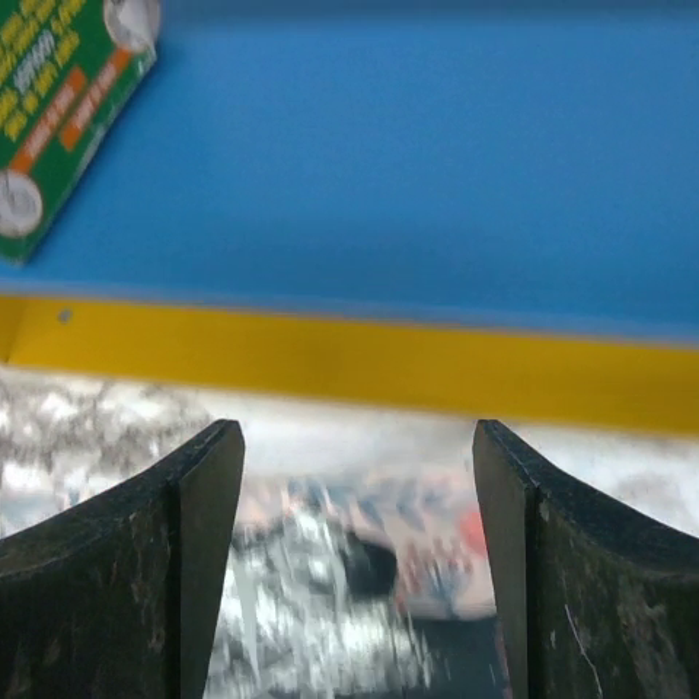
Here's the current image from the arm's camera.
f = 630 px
Q1. Operator question: is the blue board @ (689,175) on the right of the gripper?
A1. yes

Q2. Along the line the hand is pointing, how far ahead of the fingertips does the blue board lie in centimeters?
A2. I'd say 10.8cm.

